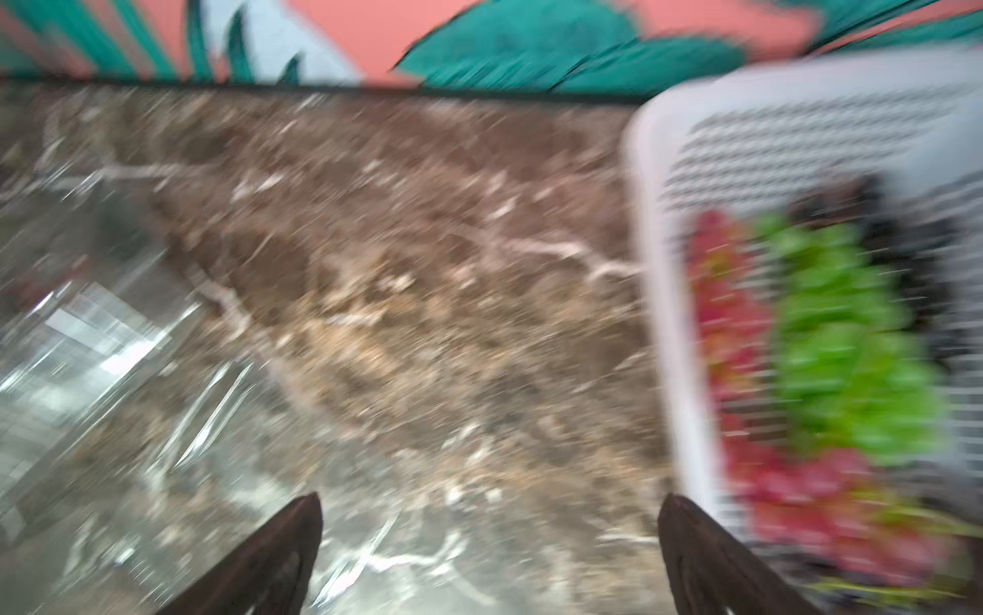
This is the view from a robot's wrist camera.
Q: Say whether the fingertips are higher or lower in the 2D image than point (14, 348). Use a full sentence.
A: In the 2D image, the fingertips appear lower than point (14, 348).
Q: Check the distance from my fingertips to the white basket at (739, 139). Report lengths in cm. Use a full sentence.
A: The white basket is located 25.8 centimeters from the end effector's fingertips.
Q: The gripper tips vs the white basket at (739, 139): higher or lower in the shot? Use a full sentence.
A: The gripper tips are lower in the shot.
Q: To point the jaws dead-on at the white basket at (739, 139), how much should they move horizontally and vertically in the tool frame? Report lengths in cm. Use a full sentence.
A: The alignment correction needed for the white basket at (739, 139) in the end effector's frame is 16.0 centimeters right and 8.4 centimeters up.
